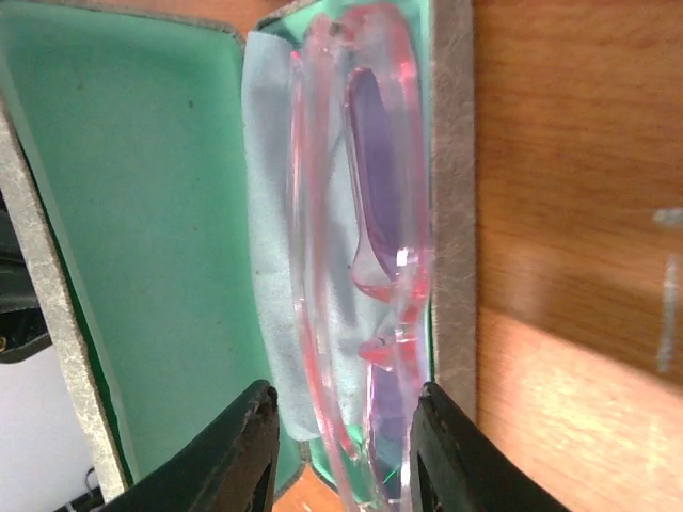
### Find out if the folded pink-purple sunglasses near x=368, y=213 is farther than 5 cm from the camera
yes

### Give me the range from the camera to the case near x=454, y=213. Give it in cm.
around 9.4 cm

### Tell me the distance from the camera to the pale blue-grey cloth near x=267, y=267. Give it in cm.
around 12.5 cm

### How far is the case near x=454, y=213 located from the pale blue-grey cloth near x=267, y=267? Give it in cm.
around 5.8 cm

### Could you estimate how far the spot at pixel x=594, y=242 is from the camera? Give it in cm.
around 8.5 cm

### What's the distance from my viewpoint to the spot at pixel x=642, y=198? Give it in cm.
around 7.7 cm

